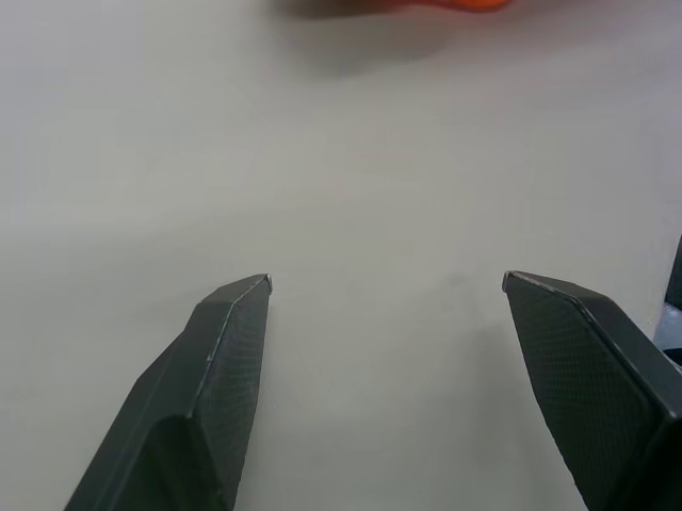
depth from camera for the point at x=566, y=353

about 7.3 centimeters

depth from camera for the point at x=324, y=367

about 10.2 centimeters

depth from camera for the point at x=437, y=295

about 11.3 centimeters

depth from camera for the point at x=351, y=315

about 11.0 centimeters

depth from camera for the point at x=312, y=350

about 10.5 centimeters

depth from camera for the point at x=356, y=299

about 11.3 centimeters

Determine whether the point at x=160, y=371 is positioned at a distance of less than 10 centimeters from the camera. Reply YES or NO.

YES

